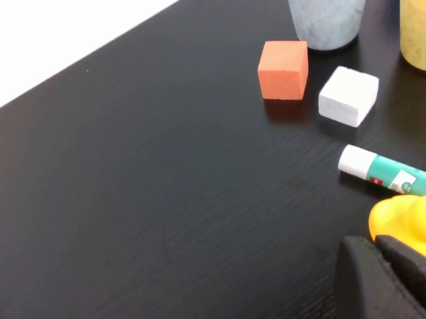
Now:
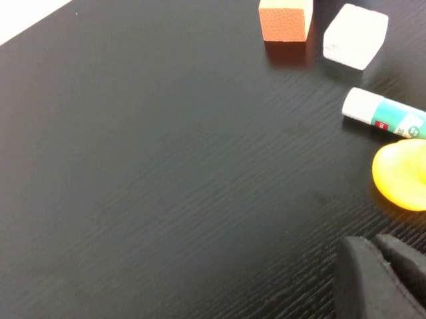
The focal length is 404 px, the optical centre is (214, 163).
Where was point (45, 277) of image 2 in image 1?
out of view
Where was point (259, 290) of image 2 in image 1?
out of view
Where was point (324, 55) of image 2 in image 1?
[320, 113]
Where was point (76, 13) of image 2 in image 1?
[86, 70]
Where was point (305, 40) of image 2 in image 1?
[301, 98]
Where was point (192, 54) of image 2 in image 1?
[195, 109]
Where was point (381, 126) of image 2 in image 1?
[376, 182]
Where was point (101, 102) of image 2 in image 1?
[108, 154]
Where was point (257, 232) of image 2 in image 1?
[260, 285]
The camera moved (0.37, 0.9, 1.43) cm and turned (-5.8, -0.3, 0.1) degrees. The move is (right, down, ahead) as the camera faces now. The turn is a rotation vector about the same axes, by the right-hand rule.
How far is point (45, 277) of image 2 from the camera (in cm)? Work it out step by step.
Match in image 1: out of view, so can't triangulate
Estimated depth ≈ 29.7 cm
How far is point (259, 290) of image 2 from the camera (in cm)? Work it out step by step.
Match in image 1: out of view, so can't triangulate
Estimated depth ≈ 25.3 cm
